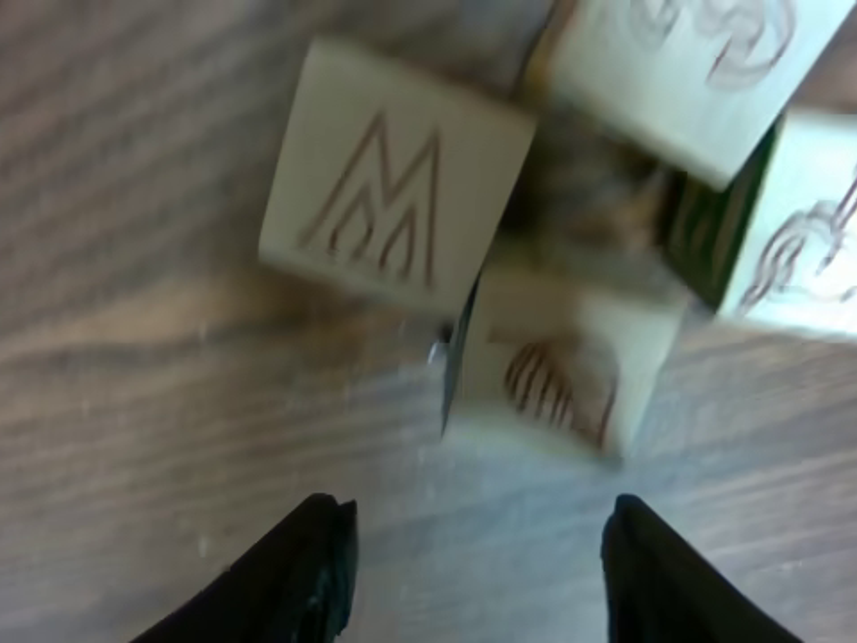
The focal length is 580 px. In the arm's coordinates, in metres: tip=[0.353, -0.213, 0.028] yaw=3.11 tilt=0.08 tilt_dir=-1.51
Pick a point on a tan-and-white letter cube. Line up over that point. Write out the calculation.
Tan-and-white letter cube: at (406, 149)
Going straight down, the gripper lands at: (458, 420)
Gap right in the picture ≈ -0.006 m
Gap up in the picture ≈ 0.060 m
Picture right, in the arm's axes = (cos(yaw), sin(yaw)) = (cos(3.11), sin(3.11)) = (-1.000, 0.032)
Picture up, in the arm's axes = (-sin(yaw), cos(yaw)) = (-0.032, -1.000)
Move = gap right × picture right + gap up × picture up = -0.006 × (-1.000, 0.032) + 0.060 × (-0.032, -1.000) = (0.004, -0.060) m
New position = tip + move = (0.353, -0.213) + (0.004, -0.060) = (0.357, -0.273) m
Length of the move = √(0.004² + (-0.060)²) = 0.060 m
Lined up before moving (within 0.02 m)? 0.060 ≥ 0.02, so no
